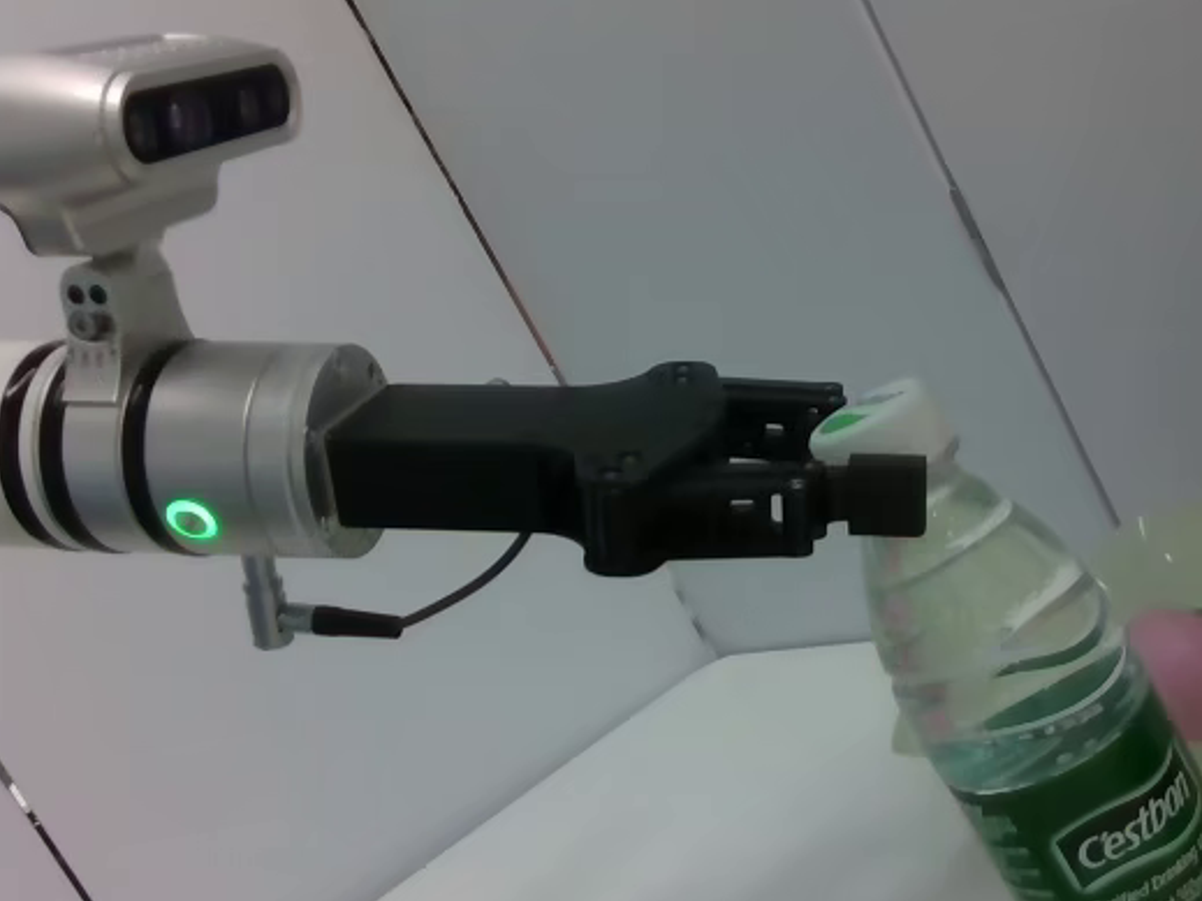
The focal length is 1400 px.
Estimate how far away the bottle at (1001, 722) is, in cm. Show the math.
Real span ~ 5.8 cm
Edge pixels: (931, 760), (1131, 653)
Span in pixels = sqrt((1131 - 931)**2 + (760 - 653)**2) = 227 px
Distance from the camera = focal length * real span / span in pixels = 1400 * 5.8 / 227 = 35.8 cm
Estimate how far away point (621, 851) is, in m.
0.712
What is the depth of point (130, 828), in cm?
80.0
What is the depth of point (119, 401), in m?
0.345
